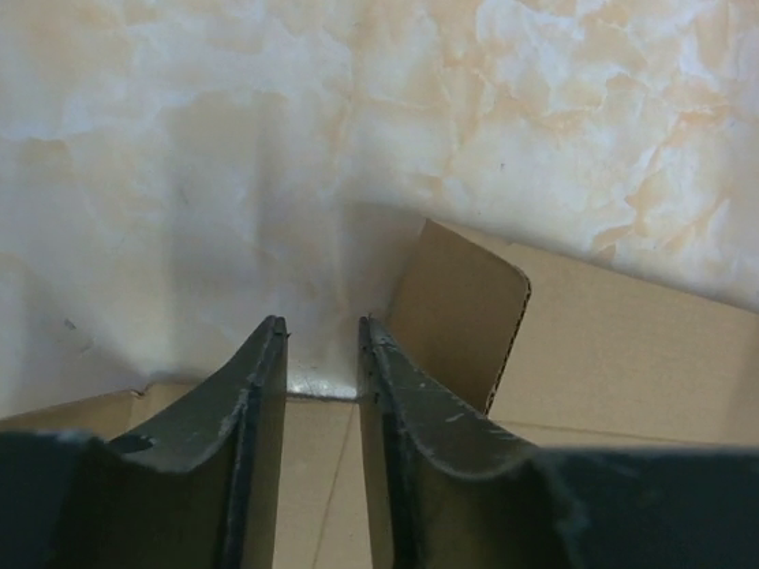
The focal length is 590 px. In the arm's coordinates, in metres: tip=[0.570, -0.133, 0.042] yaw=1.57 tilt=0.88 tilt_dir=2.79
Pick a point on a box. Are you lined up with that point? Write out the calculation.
Box: at (602, 359)
Spot straight below the gripper: (294, 321)
Error right in the picture: about 0.117 m
Error up in the picture: about -0.021 m
Picture right, in the arm's axes = (cos(yaw), sin(yaw)) = (cos(1.57), sin(1.57)) = (0.001, 1.000)
Picture up, in the arm's axes = (-sin(yaw), cos(yaw)) = (-1.000, 0.001)
Move = error right * picture right + error up * picture up = 0.117 * (0.001, 1.000) + (-0.021) * (-1.000, 0.001) = (0.021, 0.117) m
Goal = tip + move = (0.570, -0.133) + (0.021, 0.117) = (0.591, -0.016) m
Distance to move = sqrt(0.021^2 + 0.117^2) = 0.119 m
Lined up (within 0.02 m)? 0.119 >= 0.02, so no
